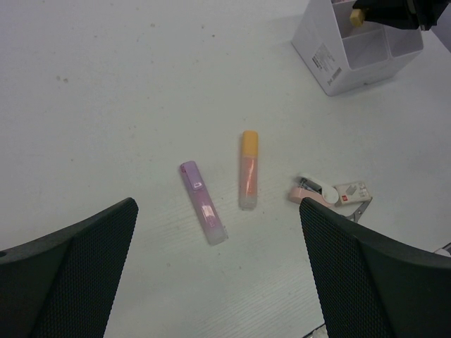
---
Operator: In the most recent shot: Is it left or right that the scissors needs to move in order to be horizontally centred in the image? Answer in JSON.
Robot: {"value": "left"}
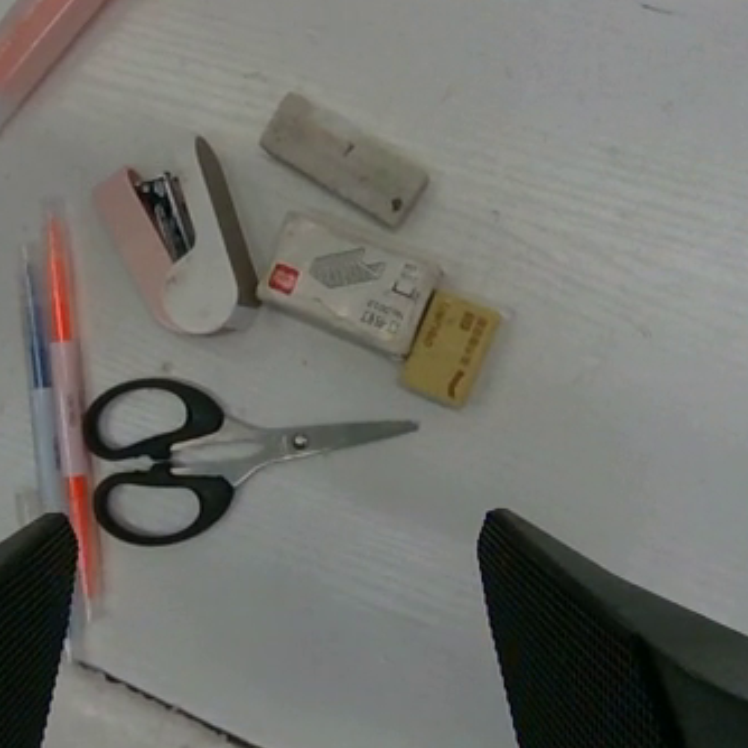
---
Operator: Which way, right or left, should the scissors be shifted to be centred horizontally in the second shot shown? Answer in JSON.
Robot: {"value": "right"}
